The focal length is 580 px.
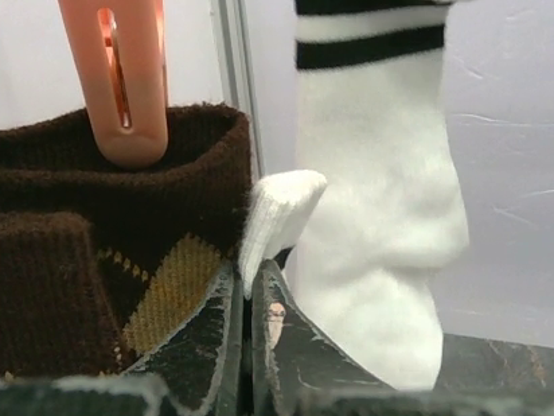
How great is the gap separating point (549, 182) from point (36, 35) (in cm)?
50.9

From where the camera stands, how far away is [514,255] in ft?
2.145

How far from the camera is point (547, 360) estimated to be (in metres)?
0.619

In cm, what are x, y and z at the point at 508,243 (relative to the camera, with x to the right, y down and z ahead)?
(25.6, 3.9, 65.1)

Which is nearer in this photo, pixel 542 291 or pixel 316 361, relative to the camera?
pixel 316 361

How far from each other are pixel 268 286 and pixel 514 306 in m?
0.623

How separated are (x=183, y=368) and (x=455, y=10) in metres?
0.581

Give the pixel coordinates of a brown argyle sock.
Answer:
[82,240]

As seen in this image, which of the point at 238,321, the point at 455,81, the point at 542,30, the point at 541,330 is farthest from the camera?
the point at 541,330

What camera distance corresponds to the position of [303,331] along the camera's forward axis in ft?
0.321

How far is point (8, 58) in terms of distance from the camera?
0.406m

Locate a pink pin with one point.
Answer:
(110, 24)

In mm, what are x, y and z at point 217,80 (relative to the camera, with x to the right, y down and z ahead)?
(-71, -150, 680)

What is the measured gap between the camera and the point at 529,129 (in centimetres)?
60.0

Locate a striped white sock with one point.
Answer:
(378,144)

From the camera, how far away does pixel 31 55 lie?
1.385ft

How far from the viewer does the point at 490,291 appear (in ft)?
2.230

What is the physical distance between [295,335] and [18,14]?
40.0 cm

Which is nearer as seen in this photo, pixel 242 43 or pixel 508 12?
pixel 508 12

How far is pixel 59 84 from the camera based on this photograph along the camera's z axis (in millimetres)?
446
